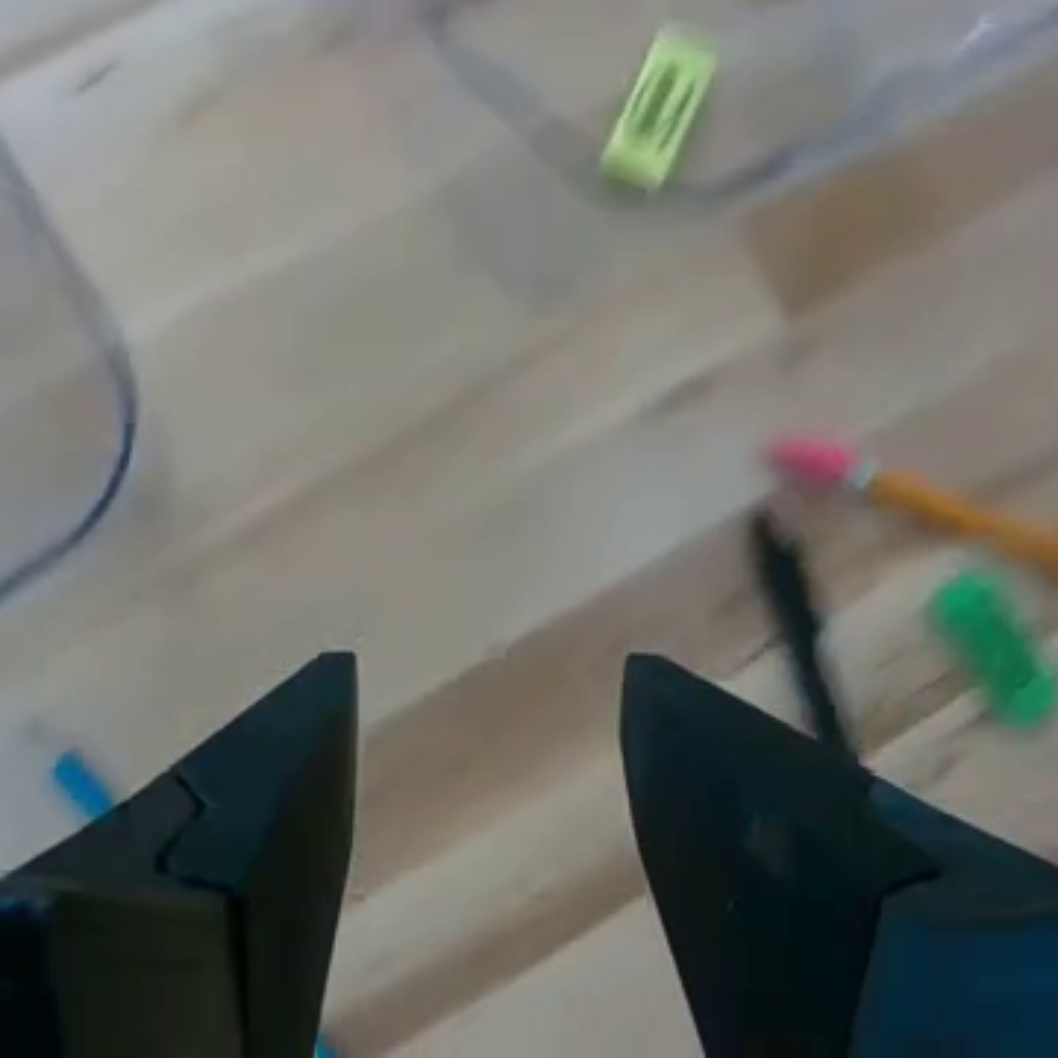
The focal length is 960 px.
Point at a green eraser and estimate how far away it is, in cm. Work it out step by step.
Location: (983, 633)
Endpoints: (952, 583), (1045, 715)
Size in the image = √((1045 - 952)² + (715 - 583)²) = 161 px
True size ≈ 5.2 cm
Distance = focal length · true size / size in the image = 960 · 5.2 / 161 = 31.0 cm
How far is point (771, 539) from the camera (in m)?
0.303
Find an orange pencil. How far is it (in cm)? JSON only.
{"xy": [818, 465], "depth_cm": 30.4}
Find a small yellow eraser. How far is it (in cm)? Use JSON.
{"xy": [677, 72], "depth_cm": 30.7}
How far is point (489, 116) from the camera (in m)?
0.301
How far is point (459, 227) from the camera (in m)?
0.299
